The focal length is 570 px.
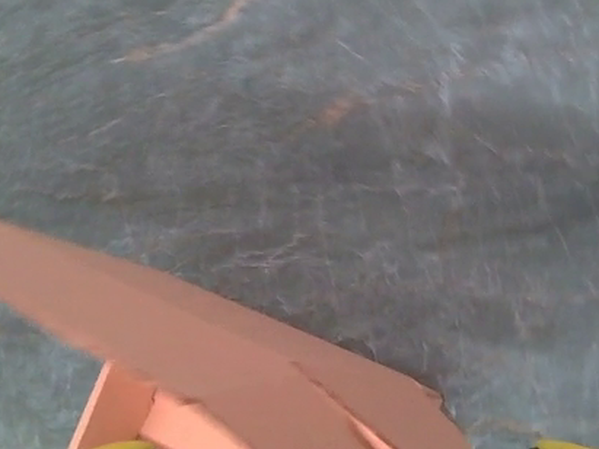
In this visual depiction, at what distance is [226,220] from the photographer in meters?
0.328

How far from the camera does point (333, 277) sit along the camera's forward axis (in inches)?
11.32

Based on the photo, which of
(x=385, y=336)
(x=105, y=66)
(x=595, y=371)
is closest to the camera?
(x=595, y=371)

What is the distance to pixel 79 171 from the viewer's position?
1.299 ft

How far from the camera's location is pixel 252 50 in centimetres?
35.8

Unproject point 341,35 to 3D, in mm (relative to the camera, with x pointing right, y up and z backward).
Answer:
(25, 108, -331)

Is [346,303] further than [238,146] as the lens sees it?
No

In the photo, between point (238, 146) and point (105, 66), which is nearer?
point (238, 146)

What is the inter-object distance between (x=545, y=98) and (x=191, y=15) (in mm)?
240

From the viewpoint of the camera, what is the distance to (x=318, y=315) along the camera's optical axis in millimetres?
285

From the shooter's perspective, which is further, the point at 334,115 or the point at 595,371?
the point at 334,115

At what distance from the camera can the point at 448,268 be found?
26.2 centimetres

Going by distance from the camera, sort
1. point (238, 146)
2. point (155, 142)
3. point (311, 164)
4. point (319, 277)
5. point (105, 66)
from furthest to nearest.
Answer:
point (105, 66)
point (155, 142)
point (238, 146)
point (311, 164)
point (319, 277)

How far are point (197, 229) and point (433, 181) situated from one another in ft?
0.458

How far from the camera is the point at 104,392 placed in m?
0.282

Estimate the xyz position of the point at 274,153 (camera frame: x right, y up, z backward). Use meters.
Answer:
(-0.014, 0.040, -0.327)

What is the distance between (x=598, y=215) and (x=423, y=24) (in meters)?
0.140

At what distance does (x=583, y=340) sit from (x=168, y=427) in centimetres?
21.1

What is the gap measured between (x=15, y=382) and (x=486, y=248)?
0.982 feet

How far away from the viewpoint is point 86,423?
27.7cm

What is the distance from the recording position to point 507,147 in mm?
267

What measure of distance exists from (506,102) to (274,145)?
5.04 inches

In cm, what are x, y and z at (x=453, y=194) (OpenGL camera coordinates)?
(7.5, 1.4, -27.2)
